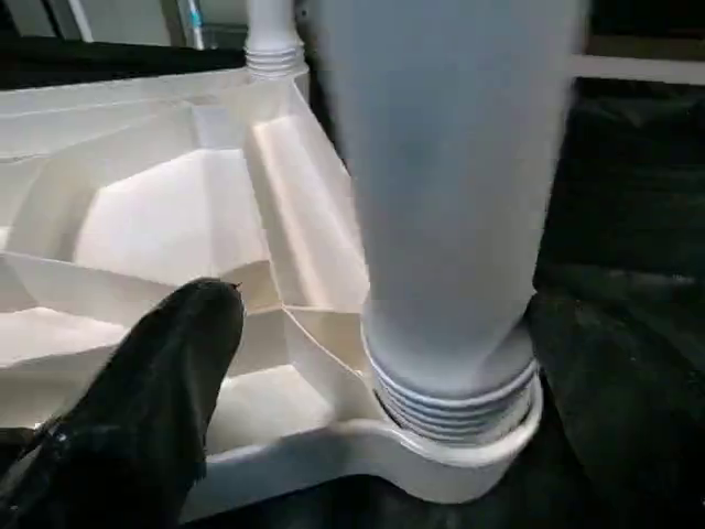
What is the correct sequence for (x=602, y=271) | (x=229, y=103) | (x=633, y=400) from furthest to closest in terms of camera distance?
(x=229, y=103) → (x=602, y=271) → (x=633, y=400)

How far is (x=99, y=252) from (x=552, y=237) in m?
0.26

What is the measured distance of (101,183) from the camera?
293mm

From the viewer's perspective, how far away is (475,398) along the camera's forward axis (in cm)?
11.4

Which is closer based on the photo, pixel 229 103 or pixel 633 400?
pixel 633 400

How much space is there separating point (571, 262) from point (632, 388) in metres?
0.19

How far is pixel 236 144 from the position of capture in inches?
12.94

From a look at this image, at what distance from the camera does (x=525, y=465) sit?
5.99 inches

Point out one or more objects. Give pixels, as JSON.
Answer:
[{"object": "leaning leg", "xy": [441, 219]}]

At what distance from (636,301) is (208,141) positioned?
29.8 cm

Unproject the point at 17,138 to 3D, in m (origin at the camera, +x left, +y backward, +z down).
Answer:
(0.263, -0.335, -0.103)

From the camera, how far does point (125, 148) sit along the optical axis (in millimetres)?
303

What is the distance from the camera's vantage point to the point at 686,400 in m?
0.06

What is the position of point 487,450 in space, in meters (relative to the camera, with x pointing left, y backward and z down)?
(-0.038, -0.126, 0.052)

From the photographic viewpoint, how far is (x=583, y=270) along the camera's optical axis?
232mm

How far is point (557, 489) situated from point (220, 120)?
0.31 metres

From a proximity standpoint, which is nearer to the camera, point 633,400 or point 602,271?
point 633,400

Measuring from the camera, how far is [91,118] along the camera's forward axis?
13.29 inches
